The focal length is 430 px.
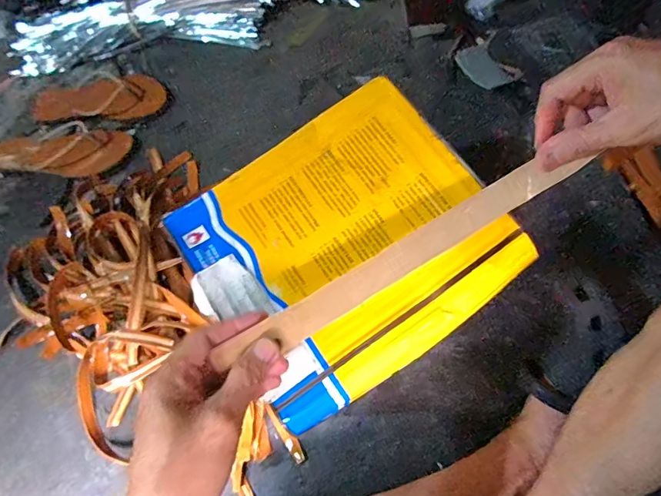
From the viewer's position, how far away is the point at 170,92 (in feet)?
2.635

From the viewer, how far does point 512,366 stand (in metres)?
0.506

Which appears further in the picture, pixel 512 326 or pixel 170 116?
pixel 170 116

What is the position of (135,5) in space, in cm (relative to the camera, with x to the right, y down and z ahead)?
(-37.0, -46.2, 84.8)

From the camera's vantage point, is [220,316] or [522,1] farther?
[522,1]

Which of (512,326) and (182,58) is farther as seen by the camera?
(182,58)

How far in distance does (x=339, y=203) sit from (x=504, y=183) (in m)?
0.145

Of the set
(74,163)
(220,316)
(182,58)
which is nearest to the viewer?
(220,316)

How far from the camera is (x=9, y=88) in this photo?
2.855 ft

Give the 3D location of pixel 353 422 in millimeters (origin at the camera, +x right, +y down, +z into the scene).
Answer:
(30, 220, 547)

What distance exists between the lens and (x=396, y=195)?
395mm

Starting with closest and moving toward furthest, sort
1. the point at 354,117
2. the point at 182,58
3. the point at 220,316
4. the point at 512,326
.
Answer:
the point at 220,316 → the point at 354,117 → the point at 512,326 → the point at 182,58

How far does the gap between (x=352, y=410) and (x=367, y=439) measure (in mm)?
38

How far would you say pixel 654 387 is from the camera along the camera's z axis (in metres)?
0.382

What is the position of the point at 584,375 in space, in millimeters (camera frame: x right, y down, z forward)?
(275, 138, 455)

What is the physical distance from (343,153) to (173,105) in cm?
51.3

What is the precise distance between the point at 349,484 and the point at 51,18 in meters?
0.988

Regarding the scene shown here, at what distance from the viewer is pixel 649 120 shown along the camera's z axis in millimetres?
275

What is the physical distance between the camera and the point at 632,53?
27.0cm

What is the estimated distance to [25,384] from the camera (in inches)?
24.79

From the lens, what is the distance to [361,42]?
78.6 centimetres

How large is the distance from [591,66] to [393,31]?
54.1 cm

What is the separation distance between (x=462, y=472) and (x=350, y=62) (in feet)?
2.214
